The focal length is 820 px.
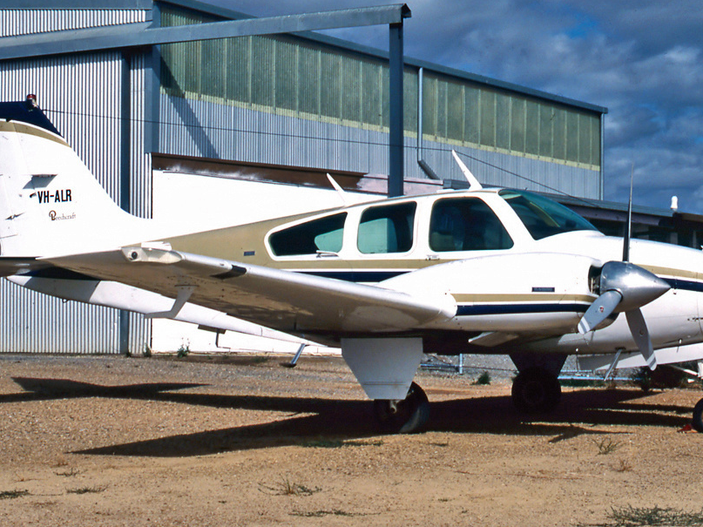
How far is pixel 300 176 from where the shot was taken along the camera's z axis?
21412 millimetres

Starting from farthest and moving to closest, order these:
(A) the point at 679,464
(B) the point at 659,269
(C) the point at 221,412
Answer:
(C) the point at 221,412, (B) the point at 659,269, (A) the point at 679,464

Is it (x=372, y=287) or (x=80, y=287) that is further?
(x=80, y=287)

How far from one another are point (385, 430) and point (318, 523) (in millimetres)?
3788

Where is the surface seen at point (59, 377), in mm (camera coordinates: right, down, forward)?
(-4900, 1916, 13856)

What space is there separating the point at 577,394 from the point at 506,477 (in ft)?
23.2

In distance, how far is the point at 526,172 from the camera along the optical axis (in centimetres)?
3290

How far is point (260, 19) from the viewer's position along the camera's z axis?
20326 mm

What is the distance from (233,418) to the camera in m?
9.96

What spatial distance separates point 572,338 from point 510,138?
81.4 ft

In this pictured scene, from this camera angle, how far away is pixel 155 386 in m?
12.9

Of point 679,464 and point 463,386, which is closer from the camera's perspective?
point 679,464

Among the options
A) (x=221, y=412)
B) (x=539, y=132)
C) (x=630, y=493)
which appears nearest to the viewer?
(x=630, y=493)

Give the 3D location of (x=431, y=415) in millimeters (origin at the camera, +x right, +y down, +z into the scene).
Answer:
(1001, 1892, 10292)

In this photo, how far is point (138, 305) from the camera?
10.4m

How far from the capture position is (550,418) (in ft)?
32.4

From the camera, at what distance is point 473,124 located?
30688mm

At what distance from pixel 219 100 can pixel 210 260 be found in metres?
17.1

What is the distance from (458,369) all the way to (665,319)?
8.57 meters

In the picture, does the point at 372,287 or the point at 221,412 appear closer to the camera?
the point at 372,287

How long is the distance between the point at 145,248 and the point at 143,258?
8 cm

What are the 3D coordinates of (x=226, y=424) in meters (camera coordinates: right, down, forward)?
(-1.44, 1.86, 9.50)

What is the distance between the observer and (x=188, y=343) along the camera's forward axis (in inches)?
818
